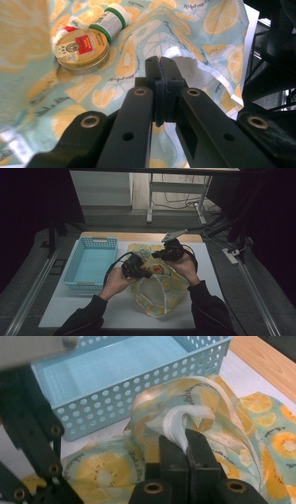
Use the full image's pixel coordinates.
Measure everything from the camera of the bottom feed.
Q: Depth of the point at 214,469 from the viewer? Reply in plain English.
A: Somewhere near 7.6 centimeters.
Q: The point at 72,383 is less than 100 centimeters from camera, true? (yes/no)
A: Yes.
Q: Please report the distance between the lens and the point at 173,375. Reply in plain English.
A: Looks like 34.3 centimeters.
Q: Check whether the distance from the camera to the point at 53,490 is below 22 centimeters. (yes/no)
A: Yes.
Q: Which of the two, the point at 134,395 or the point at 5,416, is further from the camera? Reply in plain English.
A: The point at 134,395 is further.
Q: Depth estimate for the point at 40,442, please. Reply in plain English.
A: It's roughly 13.5 centimeters from the lens.
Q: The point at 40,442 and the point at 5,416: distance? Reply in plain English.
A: About 2.2 centimeters apart.
